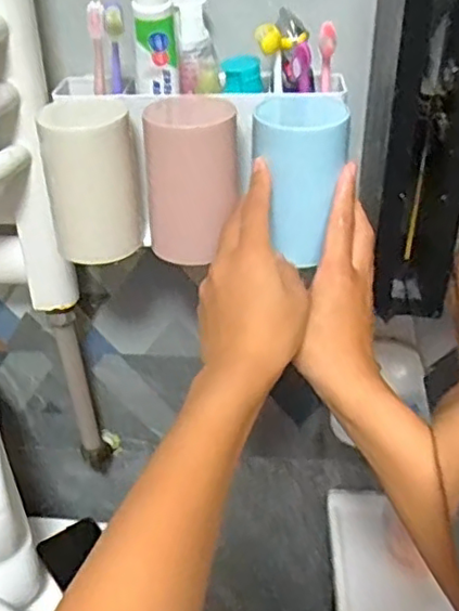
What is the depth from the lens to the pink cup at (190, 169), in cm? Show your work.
Opposite edges: (185, 95), (197, 266)
Physical size across the view ≈ 13.0 cm
Apparent size = √((197 - 185)² + (266 - 95)²) = 171 px
Focal length ≈ 670 px
Depth = focal length · physical size / apparent size = 670 · 13.0 / 171 = 50.9 cm
